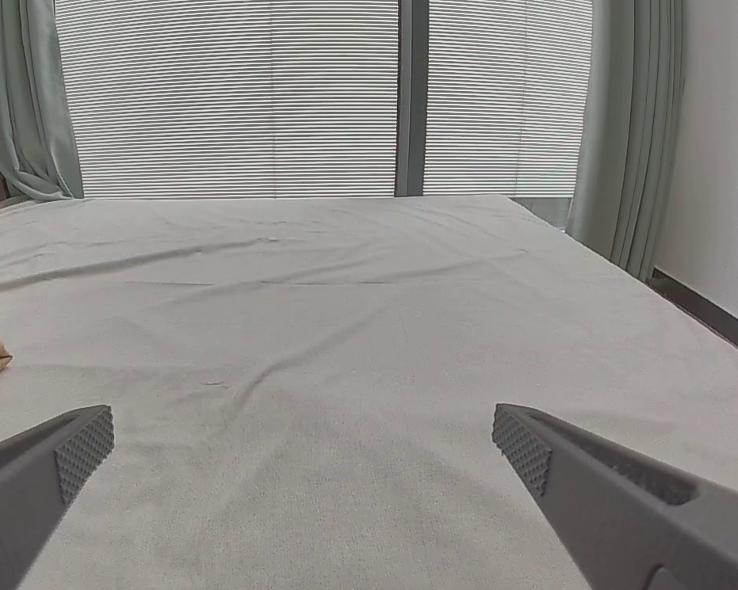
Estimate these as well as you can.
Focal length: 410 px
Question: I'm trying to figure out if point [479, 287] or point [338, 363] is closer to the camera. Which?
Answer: point [338, 363]

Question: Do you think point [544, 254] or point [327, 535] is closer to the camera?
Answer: point [327, 535]

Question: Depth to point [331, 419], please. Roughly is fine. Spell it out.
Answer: five hundred five millimetres

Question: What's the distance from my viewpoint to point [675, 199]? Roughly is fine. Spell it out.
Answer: one thousand five hundred thirty-five millimetres

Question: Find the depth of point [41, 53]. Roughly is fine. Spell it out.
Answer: nine hundred seventy-two millimetres

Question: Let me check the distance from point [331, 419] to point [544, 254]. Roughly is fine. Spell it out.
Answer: seven hundred forty-four millimetres

